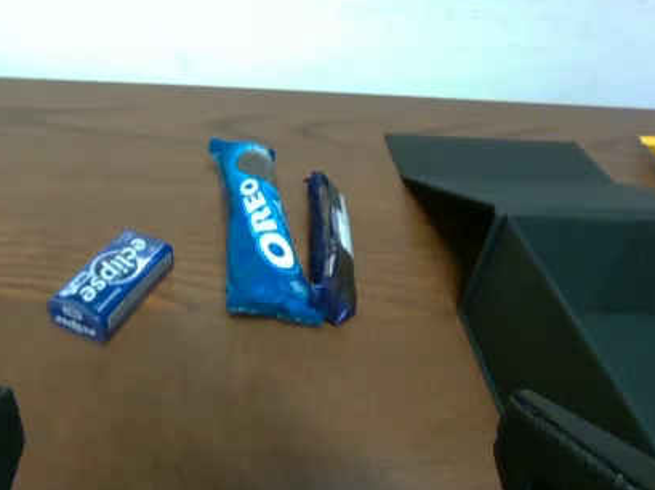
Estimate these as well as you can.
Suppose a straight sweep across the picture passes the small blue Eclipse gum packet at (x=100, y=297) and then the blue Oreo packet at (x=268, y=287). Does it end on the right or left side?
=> right
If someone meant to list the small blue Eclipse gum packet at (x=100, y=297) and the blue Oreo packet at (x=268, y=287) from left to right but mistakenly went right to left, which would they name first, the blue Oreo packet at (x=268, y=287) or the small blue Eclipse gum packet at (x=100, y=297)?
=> the blue Oreo packet
